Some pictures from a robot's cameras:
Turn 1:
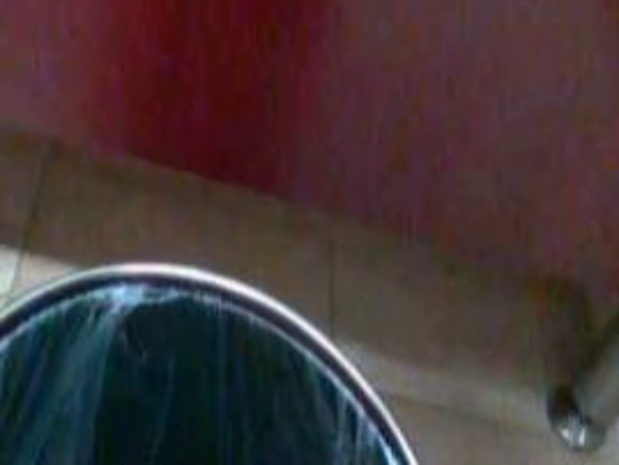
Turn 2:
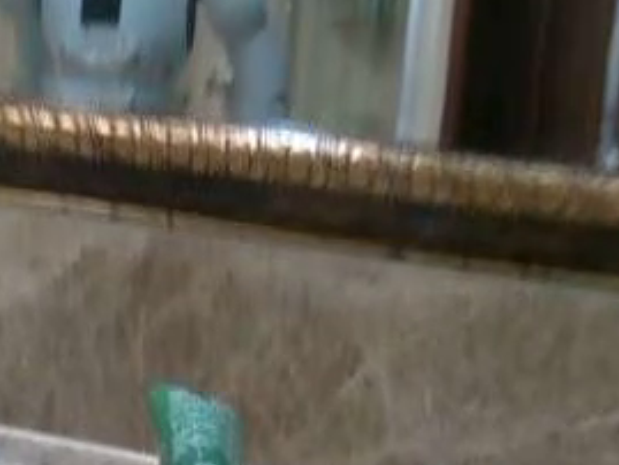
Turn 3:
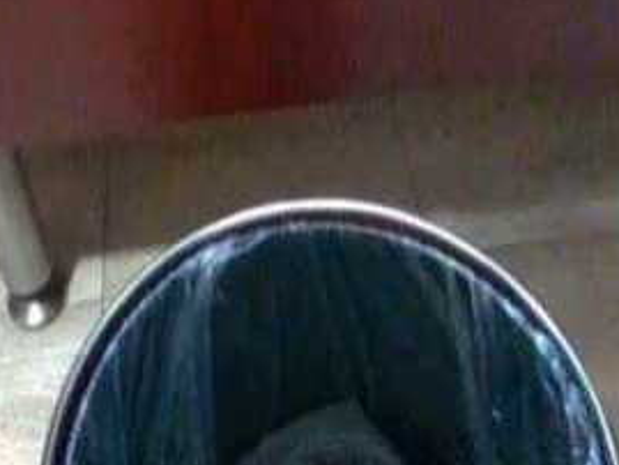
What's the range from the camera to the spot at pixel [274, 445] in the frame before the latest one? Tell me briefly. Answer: Maybe 52 cm.
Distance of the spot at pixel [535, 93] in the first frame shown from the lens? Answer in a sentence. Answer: The camera is 49 cm from the spot at pixel [535, 93] in the first frame shown.
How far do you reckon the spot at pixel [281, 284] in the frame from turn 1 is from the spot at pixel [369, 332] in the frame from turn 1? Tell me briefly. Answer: Around 9 cm.
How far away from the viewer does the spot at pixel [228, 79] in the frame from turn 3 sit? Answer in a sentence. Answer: The camera is 51 cm from the spot at pixel [228, 79] in the frame from turn 3.
